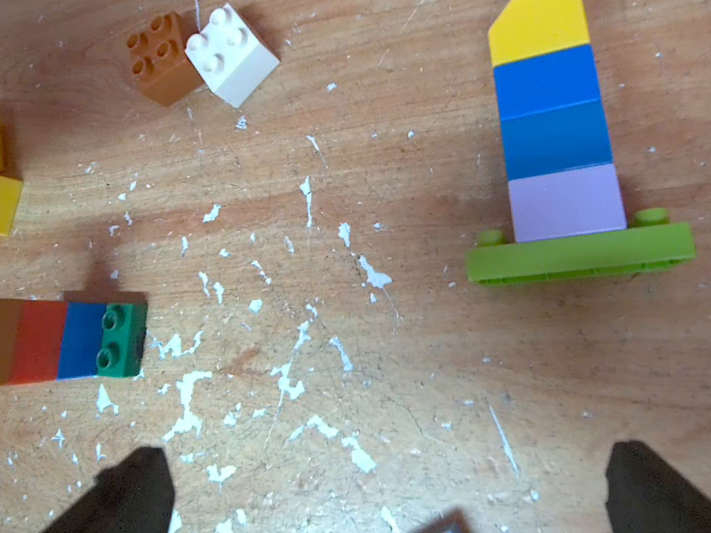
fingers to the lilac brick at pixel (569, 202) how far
About 9.0 centimeters from the lilac brick at pixel (569, 202).
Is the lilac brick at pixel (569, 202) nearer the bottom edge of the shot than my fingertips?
No.
